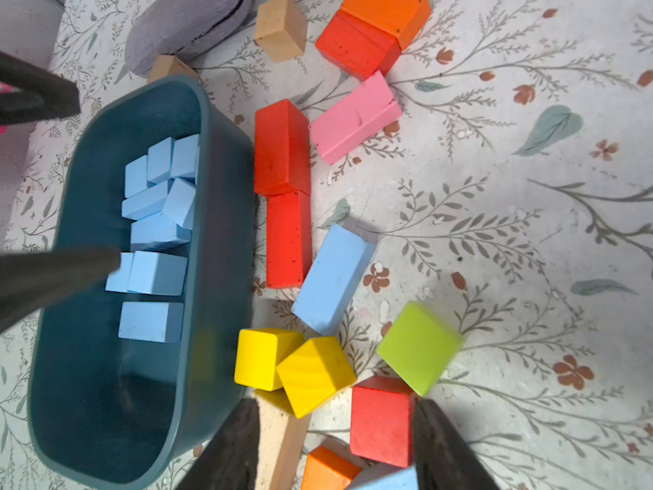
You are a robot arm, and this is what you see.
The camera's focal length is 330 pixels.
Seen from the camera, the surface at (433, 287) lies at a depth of 18.7cm.
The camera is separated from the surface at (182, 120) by 27.0cm.
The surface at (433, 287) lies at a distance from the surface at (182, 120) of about 23.1cm.
